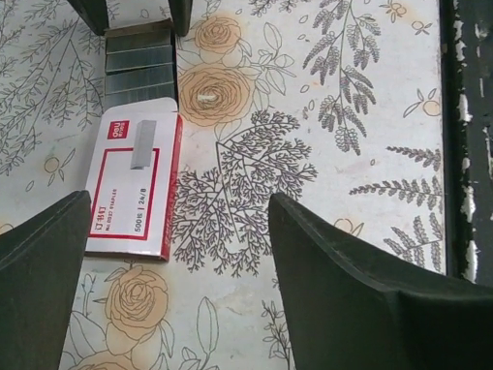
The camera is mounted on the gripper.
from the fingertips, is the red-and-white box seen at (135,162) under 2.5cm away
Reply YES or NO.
NO

